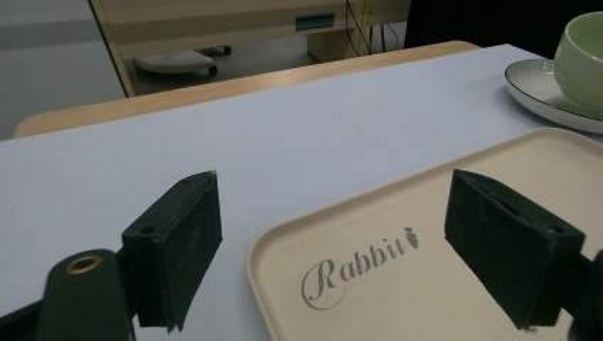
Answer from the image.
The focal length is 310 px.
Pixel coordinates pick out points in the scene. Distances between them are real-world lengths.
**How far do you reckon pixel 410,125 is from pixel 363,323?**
around 24.3 cm

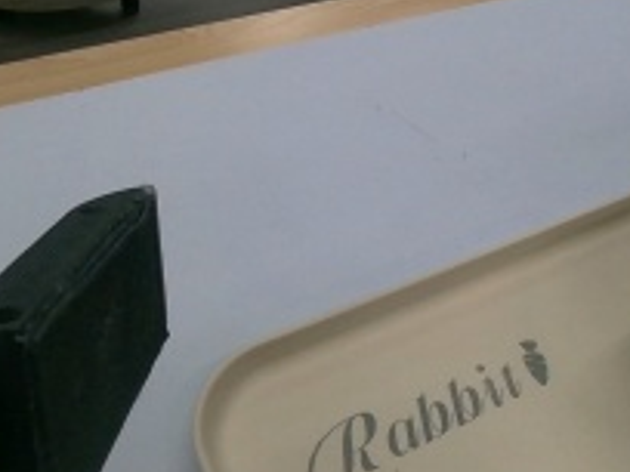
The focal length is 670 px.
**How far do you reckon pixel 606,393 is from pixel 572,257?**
around 7.0 cm

